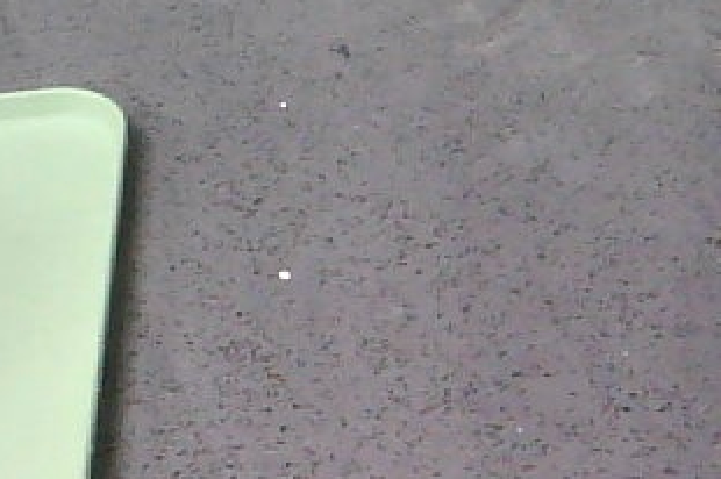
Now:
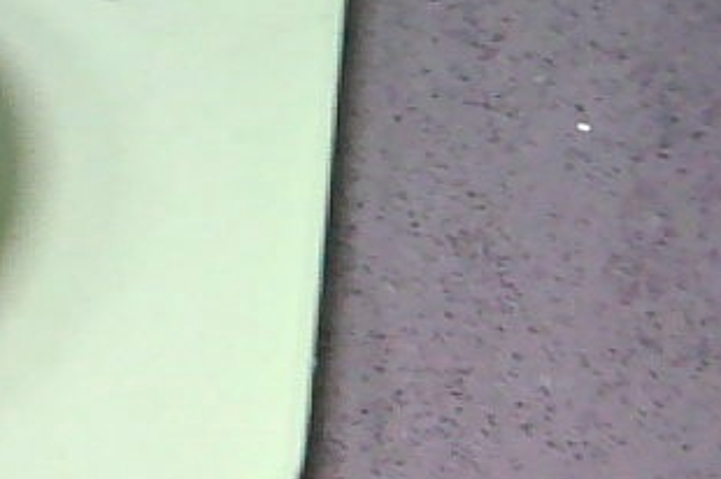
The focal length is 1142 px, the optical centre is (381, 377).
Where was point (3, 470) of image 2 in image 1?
out of view
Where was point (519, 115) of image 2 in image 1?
[277, 251]
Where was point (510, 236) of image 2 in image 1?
[273, 339]
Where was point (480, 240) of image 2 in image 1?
[247, 346]
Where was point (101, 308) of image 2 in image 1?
out of view
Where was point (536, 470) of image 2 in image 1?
out of view
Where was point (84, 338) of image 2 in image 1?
out of view
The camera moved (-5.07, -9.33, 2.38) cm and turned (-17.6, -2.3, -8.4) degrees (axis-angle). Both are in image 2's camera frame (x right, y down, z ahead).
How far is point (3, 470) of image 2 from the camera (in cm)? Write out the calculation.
In image 1: out of view, so can't triangulate
Depth by eye ~ 32.1 cm
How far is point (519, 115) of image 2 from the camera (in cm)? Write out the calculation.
In image 1: (277, 251)
Lens distortion: small
With the camera's turn undone = (277, 251) rotated by (17.6, 2.3, 8.4) degrees = (365, -139)
Disparity in y = -139 - 115 = -254 px
Pixels from centre = -139 - 377 = -516 px
Depth = (focal length * move down - pixels from centre * move ahead) / disparity = (1142 * (-9.33) - (-516) * 2.38) / (-254) = (-10654.86 - (-1228.08)) / (-254) = -9426.78 / (-254) = 37.1 cm
